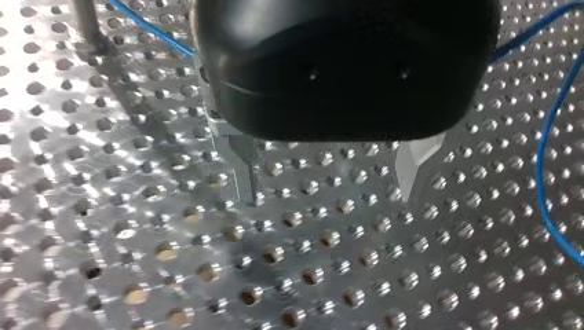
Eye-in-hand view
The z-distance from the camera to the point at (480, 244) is 21 centimeters.
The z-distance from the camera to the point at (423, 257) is 20 centimeters.
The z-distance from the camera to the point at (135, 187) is 19 centimeters.
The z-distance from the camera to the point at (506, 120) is 26 centimeters.
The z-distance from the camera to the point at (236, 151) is 14 centimeters.
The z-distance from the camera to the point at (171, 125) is 21 centimeters.
